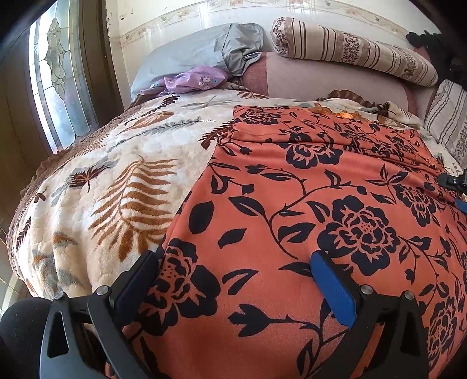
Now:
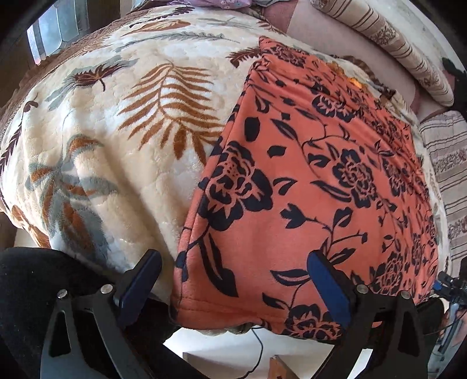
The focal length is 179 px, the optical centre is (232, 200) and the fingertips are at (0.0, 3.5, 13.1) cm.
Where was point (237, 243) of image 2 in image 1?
[174, 351]
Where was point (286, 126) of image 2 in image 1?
[248, 201]
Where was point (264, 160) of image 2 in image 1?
[212, 252]
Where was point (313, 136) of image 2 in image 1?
[287, 201]
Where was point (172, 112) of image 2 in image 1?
[125, 212]
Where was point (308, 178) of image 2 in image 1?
[276, 263]
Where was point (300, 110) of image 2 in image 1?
[269, 173]
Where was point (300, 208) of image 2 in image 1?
[260, 307]
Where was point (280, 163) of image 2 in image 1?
[235, 252]
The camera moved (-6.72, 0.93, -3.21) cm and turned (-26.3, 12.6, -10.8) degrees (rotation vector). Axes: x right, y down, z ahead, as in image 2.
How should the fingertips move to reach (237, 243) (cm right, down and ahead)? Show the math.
Match in image 1: (174, 351)
Lens distortion: too large to triangulate
Depth by eye ~ 12.1 cm
Right of the camera = (x - centre x) * depth / focal length = (237 - 232) * 12.1 / 179 = 0.3 cm
Down from the camera = (y - centre y) * depth / focal length = (243 - 200) * 12.1 / 179 = 2.9 cm
From the fingertips = (right, down, depth) - fingertips = (0.3, 2.9, 12.1) - (0.0, 3.5, 13.1) = (0.3, -0.6, -1.0) cm
Between the fingers? yes
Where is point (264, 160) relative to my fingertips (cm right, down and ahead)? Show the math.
Match in image 1: (212, 252)
Lens distortion: small
Without the rotation = (212, 252) rotated by (26.3, -12.6, 10.8) degrees = (169, 160)
Parallax in x = 169 - 264 = -95 px
Pixels from centre = 169 - 232 = -63 px
Depth = (focal length * move right - pixels from centre * move ahead) / parallax = (179 * (-6.72) - (-63) * (-3.21)) / (-95) = (-1202.88 - 202.23) / (-95) = -1405.11 / (-95) = 14.8 cm
Right of the camera = (x - centre x) * depth / focal length = (264 - 232) * 14.8 / 179 = 2.6 cm
Down from the camera = (y - centre y) * depth / focal length = (160 - 200) * 14.8 / 179 = -3.3 cm
From the fingertips = (right, down, depth) - fingertips = (2.6, -3.3, 14.8) - (0.0, 3.5, 13.1) = (2.6, -6.8, 1.7) cm
Between the fingers? no
